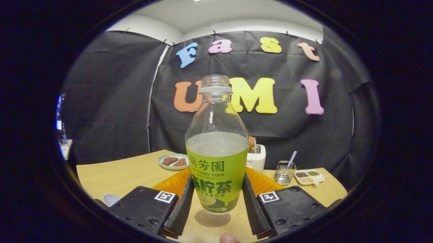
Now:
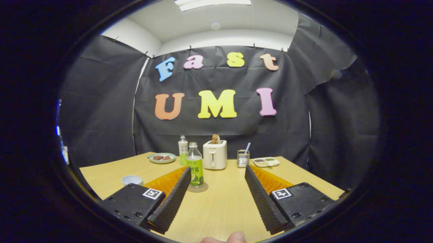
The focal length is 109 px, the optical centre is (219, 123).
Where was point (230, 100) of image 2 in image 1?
[269, 91]
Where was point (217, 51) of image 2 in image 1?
[247, 35]
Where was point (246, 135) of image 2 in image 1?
[286, 137]
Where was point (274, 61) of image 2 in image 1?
[313, 51]
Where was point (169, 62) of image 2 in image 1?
[192, 48]
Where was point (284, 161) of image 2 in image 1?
[328, 176]
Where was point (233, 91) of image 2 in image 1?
[272, 80]
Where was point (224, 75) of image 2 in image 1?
[259, 60]
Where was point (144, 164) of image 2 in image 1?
[154, 167]
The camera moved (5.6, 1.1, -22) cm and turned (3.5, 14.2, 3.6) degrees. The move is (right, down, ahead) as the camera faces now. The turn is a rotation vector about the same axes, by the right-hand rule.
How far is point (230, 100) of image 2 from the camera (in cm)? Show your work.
Same point in image 1: (269, 91)
Lens distortion: too large to triangulate
Depth ≈ 92.2 cm
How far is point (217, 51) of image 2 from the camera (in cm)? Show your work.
Same point in image 1: (247, 35)
Lens distortion: too large to triangulate
Depth ≈ 100.1 cm
